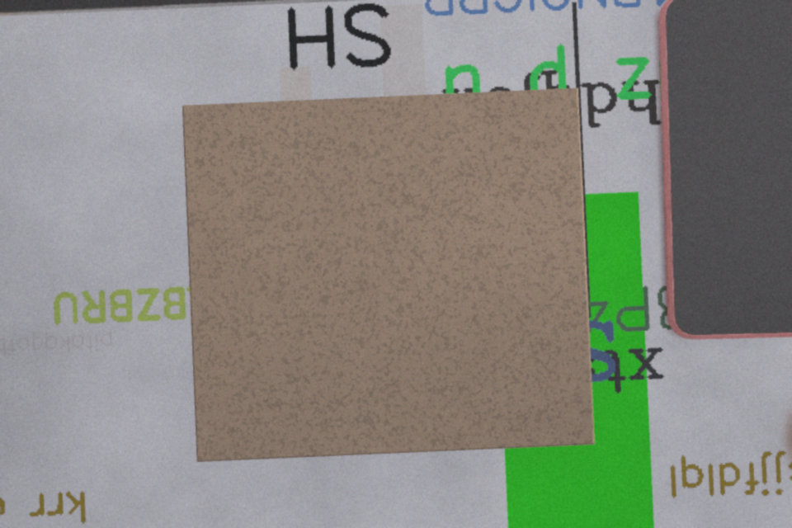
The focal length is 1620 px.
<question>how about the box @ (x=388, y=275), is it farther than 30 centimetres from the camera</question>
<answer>yes</answer>
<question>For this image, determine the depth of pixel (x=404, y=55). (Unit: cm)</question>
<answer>~72.5 centimetres</answer>
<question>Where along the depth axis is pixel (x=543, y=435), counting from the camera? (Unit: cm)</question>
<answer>~67.1 centimetres</answer>
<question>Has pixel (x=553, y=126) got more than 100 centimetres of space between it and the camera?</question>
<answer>no</answer>
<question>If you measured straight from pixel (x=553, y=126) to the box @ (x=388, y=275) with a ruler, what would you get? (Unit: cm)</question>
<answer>~9.3 centimetres</answer>
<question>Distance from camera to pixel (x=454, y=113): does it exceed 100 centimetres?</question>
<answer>no</answer>
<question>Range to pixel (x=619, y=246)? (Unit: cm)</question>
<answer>~72.4 centimetres</answer>
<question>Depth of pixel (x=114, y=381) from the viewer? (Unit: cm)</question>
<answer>~72.3 centimetres</answer>
